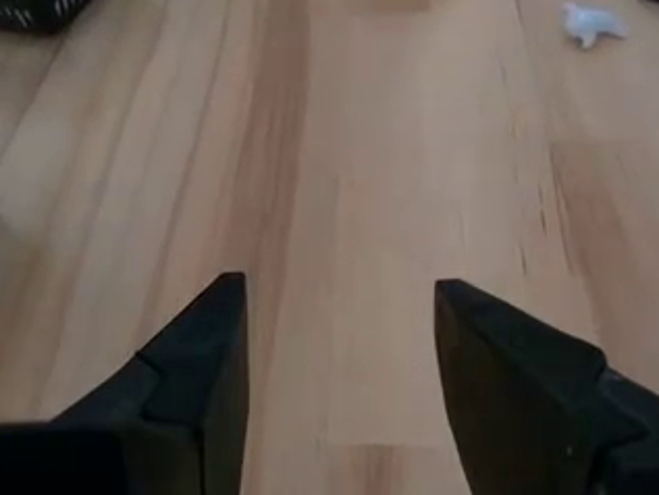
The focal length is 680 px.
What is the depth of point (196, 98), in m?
0.341
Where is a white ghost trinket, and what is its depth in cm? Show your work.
Pixel: (589, 21)
Edges: (564, 23), (625, 36)
Apparent size = sqrt((625 - 564)^2 + (36 - 23)^2) = 62 px
Physical size ≈ 3.2 cm
Distance = focal length * physical size / apparent size = 680 * 3.2 / 62 = 35.1 cm
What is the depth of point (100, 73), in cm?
36.2
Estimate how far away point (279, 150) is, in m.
0.311
